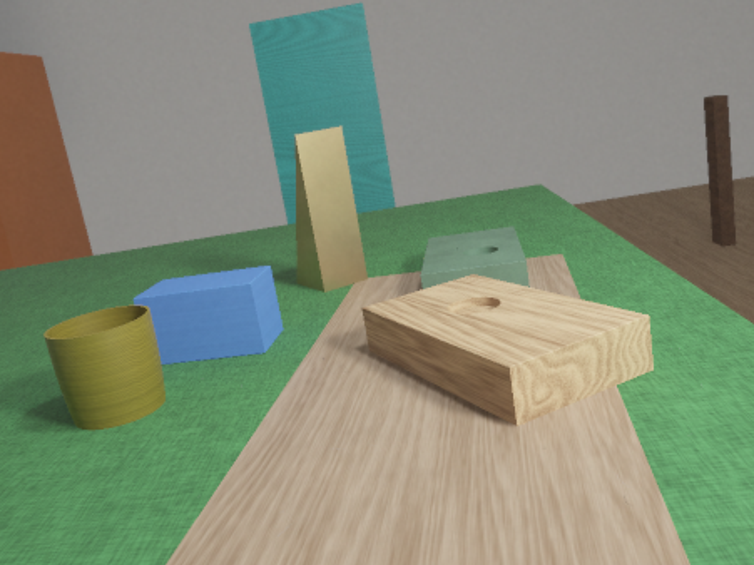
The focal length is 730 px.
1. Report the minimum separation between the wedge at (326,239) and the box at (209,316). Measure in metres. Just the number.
0.13
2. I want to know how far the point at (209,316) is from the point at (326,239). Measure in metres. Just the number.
0.22
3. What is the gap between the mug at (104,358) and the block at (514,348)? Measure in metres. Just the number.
0.17
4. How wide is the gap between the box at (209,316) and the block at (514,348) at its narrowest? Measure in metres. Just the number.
0.10
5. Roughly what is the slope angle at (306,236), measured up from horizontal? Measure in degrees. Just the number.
89
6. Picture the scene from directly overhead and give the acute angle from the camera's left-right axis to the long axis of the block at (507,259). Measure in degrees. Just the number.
84
